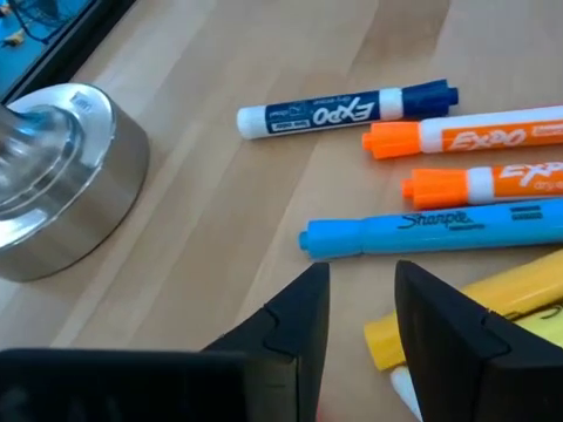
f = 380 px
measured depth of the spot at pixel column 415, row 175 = 17.0 cm
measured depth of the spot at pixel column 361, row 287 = 16.7 cm
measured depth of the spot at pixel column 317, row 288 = 8.5 cm
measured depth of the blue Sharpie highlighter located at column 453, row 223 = 15.0 cm
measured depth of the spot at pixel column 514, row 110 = 16.5 cm
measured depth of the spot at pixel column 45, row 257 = 22.0 cm
